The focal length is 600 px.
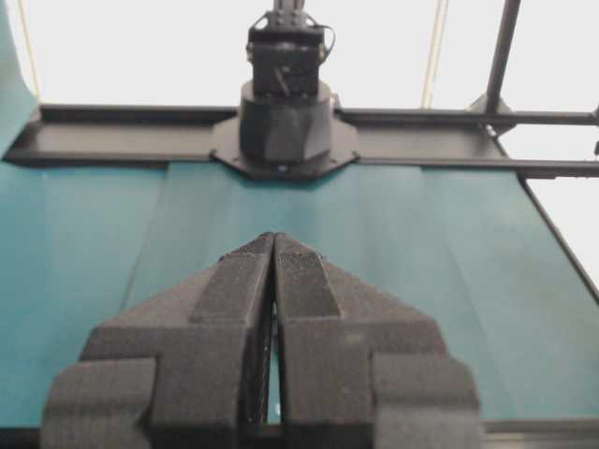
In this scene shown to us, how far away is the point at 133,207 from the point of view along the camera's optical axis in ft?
1.89

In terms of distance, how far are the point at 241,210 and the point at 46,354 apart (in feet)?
0.77

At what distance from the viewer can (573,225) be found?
54.7cm

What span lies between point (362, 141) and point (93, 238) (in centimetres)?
35.1

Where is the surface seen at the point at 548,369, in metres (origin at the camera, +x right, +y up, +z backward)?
(0.168, -0.096, -0.384)

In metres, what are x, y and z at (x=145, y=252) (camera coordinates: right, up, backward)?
(-0.121, -0.026, -0.503)

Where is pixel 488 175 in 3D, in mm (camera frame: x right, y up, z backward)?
(215, 50, -644)

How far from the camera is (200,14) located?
2.815ft

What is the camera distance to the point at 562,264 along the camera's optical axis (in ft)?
1.61

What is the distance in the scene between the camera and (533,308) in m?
0.44

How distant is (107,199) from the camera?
1.933 feet

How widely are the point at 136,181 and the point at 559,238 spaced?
1.366ft

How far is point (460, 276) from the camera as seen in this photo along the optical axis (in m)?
0.48

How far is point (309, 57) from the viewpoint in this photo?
0.57 meters

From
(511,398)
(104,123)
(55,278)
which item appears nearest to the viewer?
(511,398)

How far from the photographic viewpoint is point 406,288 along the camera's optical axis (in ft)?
1.51

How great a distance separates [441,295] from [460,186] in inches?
7.89

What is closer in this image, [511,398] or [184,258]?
[511,398]

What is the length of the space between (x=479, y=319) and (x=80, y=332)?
28.2cm

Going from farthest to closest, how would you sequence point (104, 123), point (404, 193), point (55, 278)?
point (104, 123) → point (404, 193) → point (55, 278)

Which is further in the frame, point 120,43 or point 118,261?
point 120,43

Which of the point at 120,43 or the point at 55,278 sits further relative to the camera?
the point at 120,43
